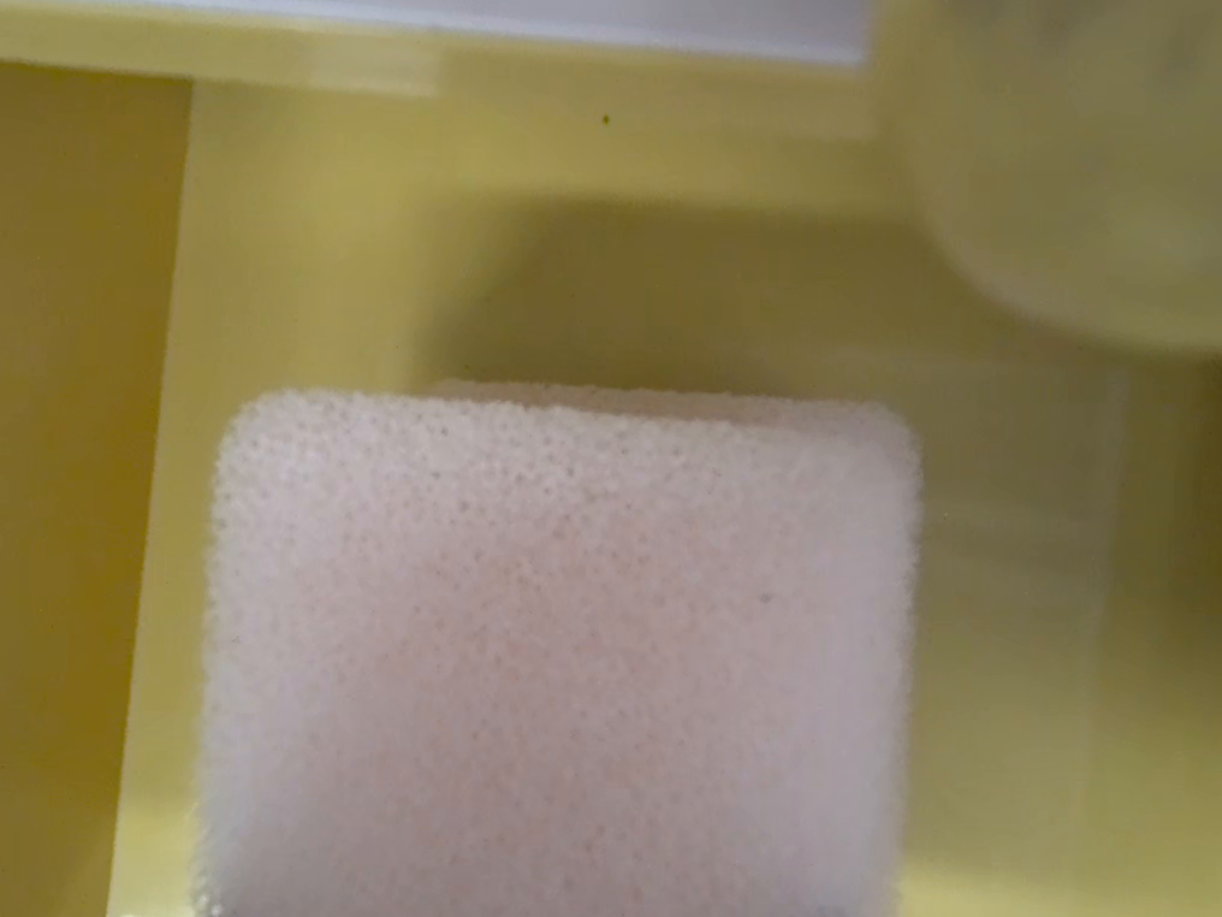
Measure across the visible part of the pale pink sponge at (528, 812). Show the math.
Actual size ≈ 7.0 cm
Endpoints: (203, 804), (898, 822)
Size in the image = √((898 - 203)² + (822 - 804)²) = 695 px
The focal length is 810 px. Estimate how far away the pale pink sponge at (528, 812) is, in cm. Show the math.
Distance from the camera = focal length · actual size / size in the image = 810 · 7.0 / 695 = 8.2 cm
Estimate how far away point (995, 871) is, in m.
0.132
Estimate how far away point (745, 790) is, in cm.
8.0
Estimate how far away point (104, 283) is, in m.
0.118
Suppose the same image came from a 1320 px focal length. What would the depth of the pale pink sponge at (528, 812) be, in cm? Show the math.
Distance from the camera = focal length · actual size / size in the image = 1320 · 7.0 / 695 = 13.3 cm
